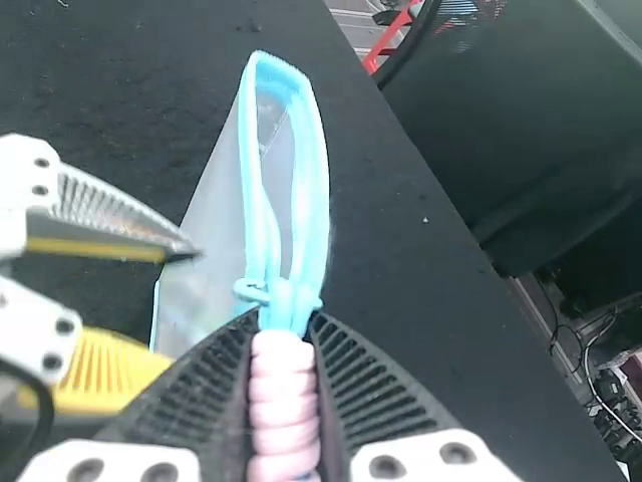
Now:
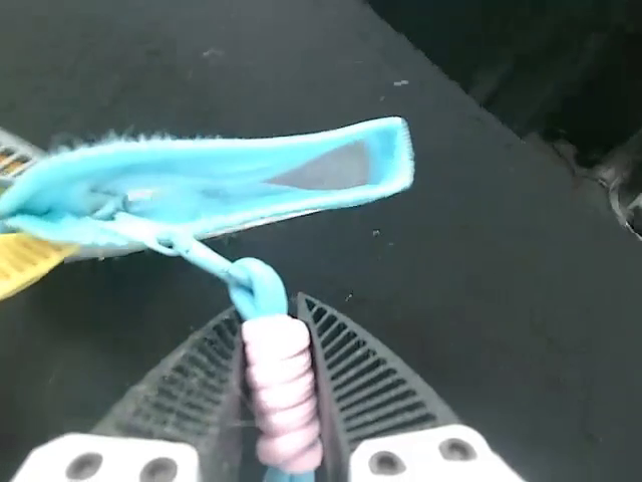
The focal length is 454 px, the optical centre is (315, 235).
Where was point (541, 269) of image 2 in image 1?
[497, 430]
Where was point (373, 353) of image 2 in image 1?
on the gripper
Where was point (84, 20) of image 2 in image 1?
[177, 71]
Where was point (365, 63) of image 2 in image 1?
[402, 188]
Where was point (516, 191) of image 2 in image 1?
[496, 348]
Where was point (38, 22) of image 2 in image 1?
[137, 59]
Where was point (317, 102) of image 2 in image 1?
[351, 211]
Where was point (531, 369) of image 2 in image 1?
out of view
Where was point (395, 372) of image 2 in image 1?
on the gripper
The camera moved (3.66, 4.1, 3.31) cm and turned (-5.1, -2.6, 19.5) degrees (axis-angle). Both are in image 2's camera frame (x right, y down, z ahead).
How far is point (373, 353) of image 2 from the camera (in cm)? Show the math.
Match in image 1: it moves with the camera, so can't triangulate
Depth by eye: about 10.6 cm
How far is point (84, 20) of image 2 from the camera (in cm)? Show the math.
Match in image 1: (177, 71)
Lens distortion: small
Without the rotation = (177, 71) rotated by (5.1, 2.6, -19.5) degrees = (141, 81)
Shift in y = 81 - 20 = 61 px
Pixels from centre = 81 - 235 = -154 px
Depth = (focal length * move down - pixels from centre * move ahead) / shift = (454 * 4.1 - (-154) * 3.31) / 61 = (1861.4 - (-509.74)) / 61 = 2371.14 / 61 = 38.9 cm
